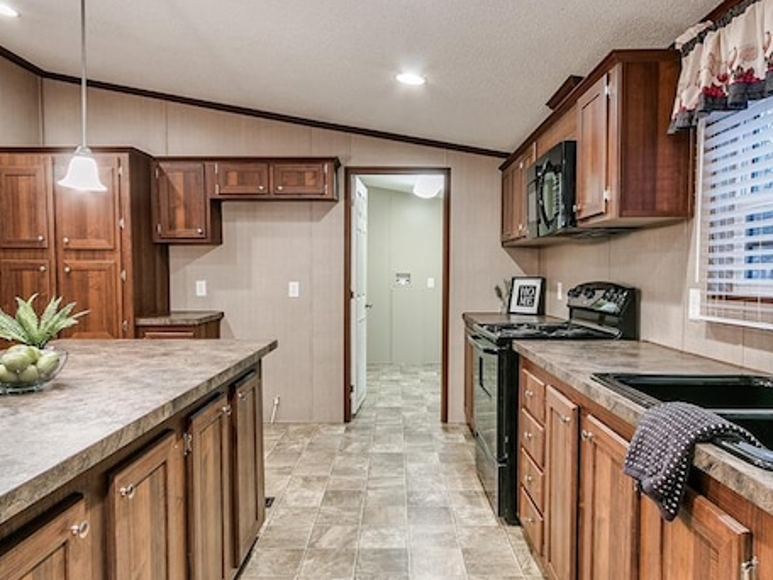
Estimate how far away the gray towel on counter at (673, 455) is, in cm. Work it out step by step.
Endpoints: (660, 514), (754, 436)
Actual size ≈ 25.0 cm
Apparent size = √((754 − 660)² + (514 − 436)²) = 122 px
Focal length ≈ 530 px
Depth = focal length × actual size ÷ apparent size = 530 × 25.0 ÷ 122 = 108.6 cm
